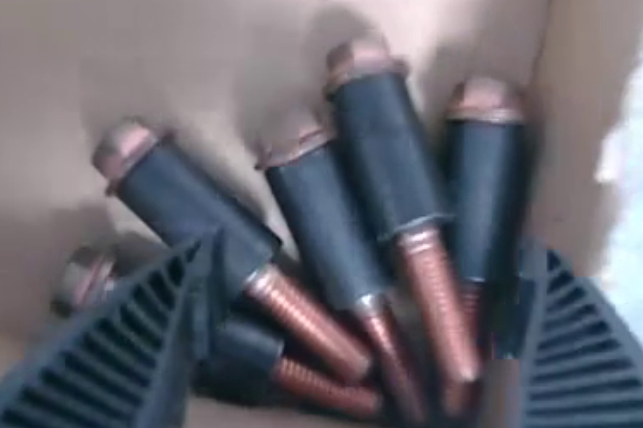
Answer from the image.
If the matte black tubular sleeve at (384, 145) and the copper-coloured bolt at (269, 287) swapped places, which way would the matte black tubular sleeve at (384, 145) have to move across the image, left or right? Return JSON.
Answer:
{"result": "left"}
For the matte black tubular sleeve at (384, 145) to have a smaller x coordinate than the copper-coloured bolt at (269, 287), which way must the x-axis increase across the image: right or left? Return JSON.
Answer:
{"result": "left"}
If objects were handed over in order from the top of the image to the bottom, which of the matte black tubular sleeve at (384, 145) or the copper-coloured bolt at (269, 287) would be handed over last? Return JSON.
Answer:
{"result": "the copper-coloured bolt"}
